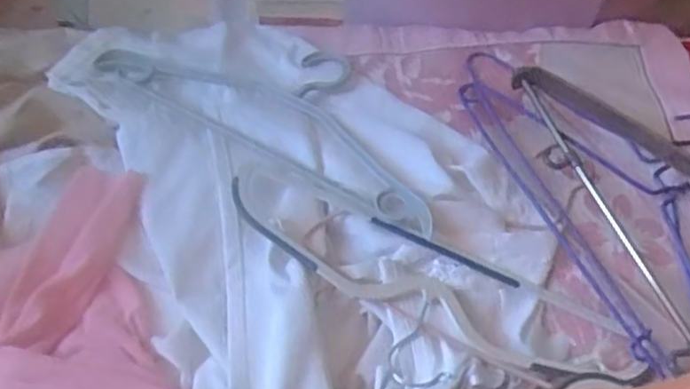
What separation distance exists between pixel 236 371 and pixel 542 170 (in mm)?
366

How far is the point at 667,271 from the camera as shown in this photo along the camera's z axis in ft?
2.12

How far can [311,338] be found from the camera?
0.56 m

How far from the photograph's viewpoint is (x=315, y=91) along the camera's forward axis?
0.73m

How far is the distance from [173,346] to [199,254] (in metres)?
0.09

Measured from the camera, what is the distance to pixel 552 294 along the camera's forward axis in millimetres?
628

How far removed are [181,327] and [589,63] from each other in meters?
0.51

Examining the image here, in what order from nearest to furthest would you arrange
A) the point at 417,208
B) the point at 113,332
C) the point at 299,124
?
the point at 113,332, the point at 417,208, the point at 299,124

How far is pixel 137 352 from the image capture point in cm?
55.0

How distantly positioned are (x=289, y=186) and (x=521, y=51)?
0.32 m

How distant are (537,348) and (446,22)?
394 mm

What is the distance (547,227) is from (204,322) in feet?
1.08

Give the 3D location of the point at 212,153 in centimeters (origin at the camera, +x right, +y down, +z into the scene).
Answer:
(-12.8, -4.0, 65.2)

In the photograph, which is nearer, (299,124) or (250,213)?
(250,213)

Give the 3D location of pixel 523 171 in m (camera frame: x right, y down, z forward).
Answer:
(0.181, -0.023, 0.685)

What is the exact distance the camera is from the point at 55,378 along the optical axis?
517 mm

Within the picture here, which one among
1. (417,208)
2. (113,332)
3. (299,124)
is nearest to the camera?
(113,332)

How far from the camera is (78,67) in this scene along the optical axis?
28.43 inches

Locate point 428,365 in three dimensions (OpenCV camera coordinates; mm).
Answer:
(68, 139, 552)

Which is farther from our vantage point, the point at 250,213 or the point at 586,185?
the point at 586,185

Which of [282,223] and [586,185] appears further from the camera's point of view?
[586,185]

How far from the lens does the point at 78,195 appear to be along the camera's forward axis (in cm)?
62.2

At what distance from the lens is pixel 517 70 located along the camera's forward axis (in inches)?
28.61
